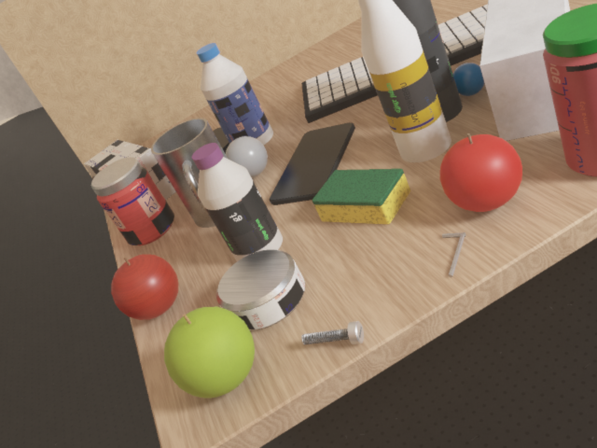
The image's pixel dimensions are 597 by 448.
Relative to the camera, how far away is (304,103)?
96.7 centimetres

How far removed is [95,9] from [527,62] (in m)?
0.708

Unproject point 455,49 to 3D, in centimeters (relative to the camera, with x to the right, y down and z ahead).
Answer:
(21.5, -23.8, 89.6)

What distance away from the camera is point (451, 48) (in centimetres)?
90.3

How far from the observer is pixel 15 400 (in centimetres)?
190.5

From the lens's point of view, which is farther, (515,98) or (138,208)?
(138,208)

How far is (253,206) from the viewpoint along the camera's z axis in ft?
2.237

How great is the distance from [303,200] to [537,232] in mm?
285

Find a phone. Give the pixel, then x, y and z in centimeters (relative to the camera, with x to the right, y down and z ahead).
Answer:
(312,163), at (1.8, -7.6, 82.1)

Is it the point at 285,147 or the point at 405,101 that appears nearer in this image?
the point at 405,101

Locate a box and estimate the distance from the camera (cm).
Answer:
[519,65], 64.8 cm

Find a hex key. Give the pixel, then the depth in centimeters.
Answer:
(457, 251), 59.2 centimeters

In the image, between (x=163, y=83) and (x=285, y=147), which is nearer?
(x=285, y=147)

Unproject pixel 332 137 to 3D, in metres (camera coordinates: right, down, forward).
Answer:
(0.045, -0.114, 0.856)

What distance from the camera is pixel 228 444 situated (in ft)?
1.744

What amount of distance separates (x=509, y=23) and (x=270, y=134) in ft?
1.226

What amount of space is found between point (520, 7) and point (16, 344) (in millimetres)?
1979

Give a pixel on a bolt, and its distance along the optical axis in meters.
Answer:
(337, 335), 0.556 meters

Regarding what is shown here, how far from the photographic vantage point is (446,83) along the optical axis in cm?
76.4

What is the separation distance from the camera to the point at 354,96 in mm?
918

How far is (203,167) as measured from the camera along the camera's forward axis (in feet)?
2.162
